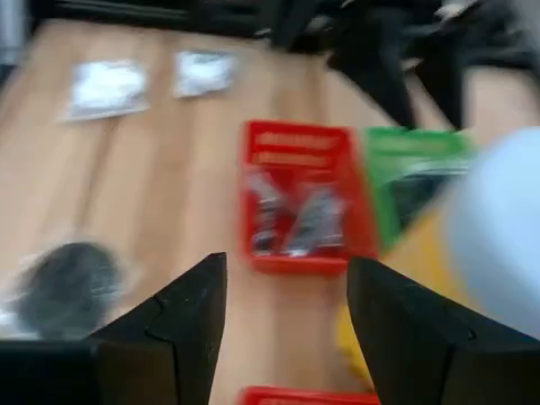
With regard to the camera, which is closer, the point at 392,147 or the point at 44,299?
the point at 44,299

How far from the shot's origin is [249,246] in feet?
1.054

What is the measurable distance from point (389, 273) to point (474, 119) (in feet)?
1.651

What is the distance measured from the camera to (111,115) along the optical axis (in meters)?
0.414

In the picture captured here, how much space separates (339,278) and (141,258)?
18.5 cm

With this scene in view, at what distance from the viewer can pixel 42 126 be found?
0.391 m

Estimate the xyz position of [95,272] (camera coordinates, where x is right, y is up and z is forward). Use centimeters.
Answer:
(-15.3, -6.2, 31.1)

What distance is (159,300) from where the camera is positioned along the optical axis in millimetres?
72

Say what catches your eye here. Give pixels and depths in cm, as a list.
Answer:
- packets [114, 88]: 41.4 cm
- tubes [315, 223]: 35.5 cm

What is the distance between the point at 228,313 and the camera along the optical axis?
0.315 metres

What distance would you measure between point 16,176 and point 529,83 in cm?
70.7

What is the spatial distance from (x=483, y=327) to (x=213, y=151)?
0.369m

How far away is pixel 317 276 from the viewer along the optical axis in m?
0.345

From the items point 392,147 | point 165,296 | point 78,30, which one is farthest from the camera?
point 78,30

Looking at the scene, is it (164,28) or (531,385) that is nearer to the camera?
(531,385)

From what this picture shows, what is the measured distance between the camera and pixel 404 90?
0.244 m

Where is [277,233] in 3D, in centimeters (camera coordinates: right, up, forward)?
(0.6, -3.0, 35.8)

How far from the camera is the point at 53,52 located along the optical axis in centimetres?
45.8
